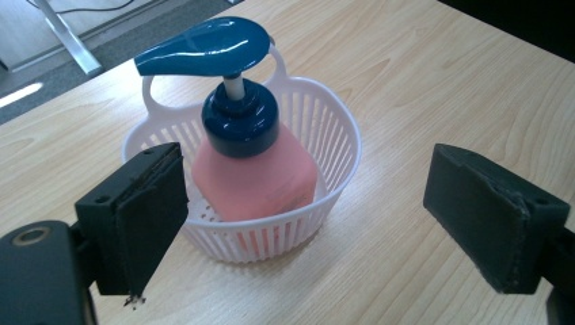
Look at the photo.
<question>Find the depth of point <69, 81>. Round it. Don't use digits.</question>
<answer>One hundred twenty-four centimetres.</answer>
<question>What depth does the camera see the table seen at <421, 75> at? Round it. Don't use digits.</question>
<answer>Thirty-four centimetres.</answer>
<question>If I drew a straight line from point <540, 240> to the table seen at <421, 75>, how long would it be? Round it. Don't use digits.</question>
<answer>Thirty-one centimetres.</answer>
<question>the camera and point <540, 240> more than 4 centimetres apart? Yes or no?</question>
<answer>Yes.</answer>
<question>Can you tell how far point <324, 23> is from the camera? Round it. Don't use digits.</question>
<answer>Thirty-nine centimetres.</answer>
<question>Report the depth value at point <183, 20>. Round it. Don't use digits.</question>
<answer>One hundred forty-five centimetres.</answer>
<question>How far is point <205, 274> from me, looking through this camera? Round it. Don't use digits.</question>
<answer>Twenty-three centimetres.</answer>
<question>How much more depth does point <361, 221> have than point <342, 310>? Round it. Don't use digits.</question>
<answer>Three centimetres.</answer>
